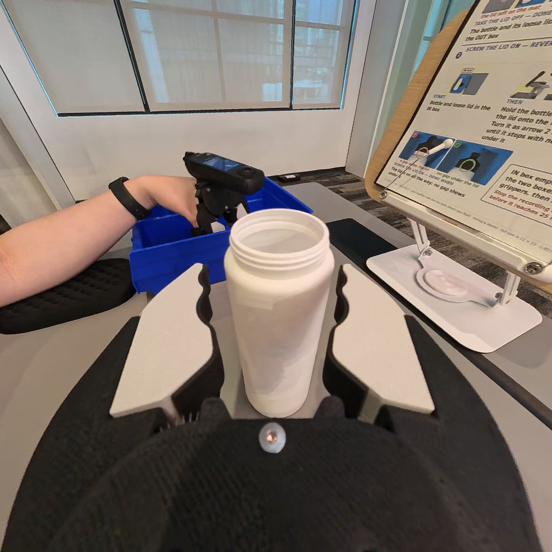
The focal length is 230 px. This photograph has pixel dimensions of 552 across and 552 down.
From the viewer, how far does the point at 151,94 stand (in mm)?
2162

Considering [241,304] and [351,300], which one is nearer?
[351,300]

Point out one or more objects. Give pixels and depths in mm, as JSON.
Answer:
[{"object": "printed instruction sheet", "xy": [492, 119], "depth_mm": 254}, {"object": "black wristband", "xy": [128, 198], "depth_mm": 370}, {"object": "blue box", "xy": [167, 254], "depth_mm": 320}, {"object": "dark mat", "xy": [358, 239], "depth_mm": 518}, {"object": "black padded armrest", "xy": [68, 295], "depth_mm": 353}, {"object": "grey table", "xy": [74, 352], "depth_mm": 301}]

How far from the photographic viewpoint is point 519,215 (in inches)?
9.13

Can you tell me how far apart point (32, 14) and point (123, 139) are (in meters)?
0.846

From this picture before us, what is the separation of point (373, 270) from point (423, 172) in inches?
6.84

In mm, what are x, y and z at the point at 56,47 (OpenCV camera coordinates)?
(-1688, -1763, 1783)

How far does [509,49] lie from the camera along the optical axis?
244 mm

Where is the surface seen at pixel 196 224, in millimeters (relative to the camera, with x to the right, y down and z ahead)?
(-131, -84, 380)

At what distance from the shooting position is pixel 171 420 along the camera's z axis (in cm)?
6.3

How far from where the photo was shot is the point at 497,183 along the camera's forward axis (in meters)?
0.248

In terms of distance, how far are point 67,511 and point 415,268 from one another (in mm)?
495

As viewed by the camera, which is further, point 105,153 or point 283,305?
point 105,153

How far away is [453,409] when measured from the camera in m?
0.059

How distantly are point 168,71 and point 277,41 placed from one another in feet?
3.736

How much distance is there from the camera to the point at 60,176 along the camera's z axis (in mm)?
2159

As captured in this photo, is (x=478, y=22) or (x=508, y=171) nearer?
(x=508, y=171)

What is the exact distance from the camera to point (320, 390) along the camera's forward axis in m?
0.264
